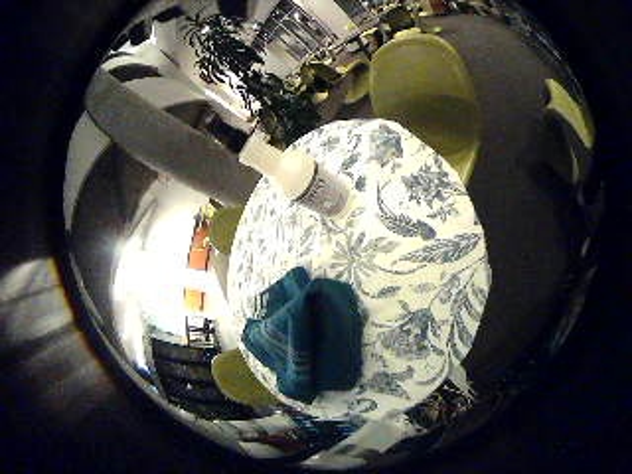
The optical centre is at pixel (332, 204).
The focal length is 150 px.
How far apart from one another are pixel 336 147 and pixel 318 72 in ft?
6.382

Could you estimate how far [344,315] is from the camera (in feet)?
0.513

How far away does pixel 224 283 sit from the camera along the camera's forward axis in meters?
2.498

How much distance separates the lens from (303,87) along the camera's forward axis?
7.957ft

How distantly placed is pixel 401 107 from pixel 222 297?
4156 millimetres

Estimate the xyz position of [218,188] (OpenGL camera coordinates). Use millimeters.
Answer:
(-1259, 117, -1333)

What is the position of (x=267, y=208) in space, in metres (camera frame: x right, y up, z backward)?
(-0.257, -0.034, -0.533)

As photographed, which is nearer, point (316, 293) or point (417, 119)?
point (316, 293)

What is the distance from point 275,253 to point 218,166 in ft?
4.939

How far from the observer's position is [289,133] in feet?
5.172

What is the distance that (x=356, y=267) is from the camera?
0.775 feet

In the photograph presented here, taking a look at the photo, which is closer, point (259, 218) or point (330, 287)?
point (330, 287)

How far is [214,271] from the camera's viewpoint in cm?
325.8

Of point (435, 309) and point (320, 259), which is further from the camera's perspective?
point (320, 259)

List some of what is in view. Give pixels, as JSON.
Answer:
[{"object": "dark leafy plant", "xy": [237, 60]}]

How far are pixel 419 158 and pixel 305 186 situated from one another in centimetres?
20.3

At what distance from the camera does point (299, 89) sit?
8.015 ft

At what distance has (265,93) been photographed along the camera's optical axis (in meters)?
1.213
